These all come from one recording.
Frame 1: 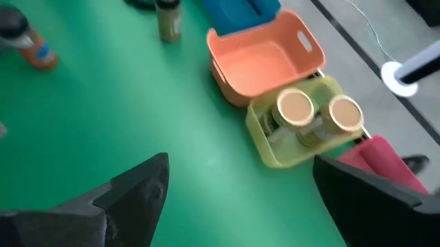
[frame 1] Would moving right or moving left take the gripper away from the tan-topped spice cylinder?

left

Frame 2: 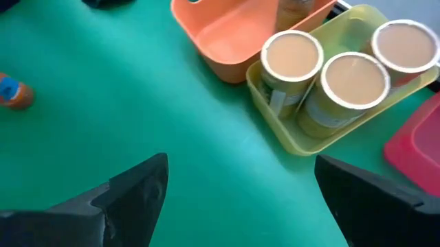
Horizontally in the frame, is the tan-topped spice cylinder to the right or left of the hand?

right

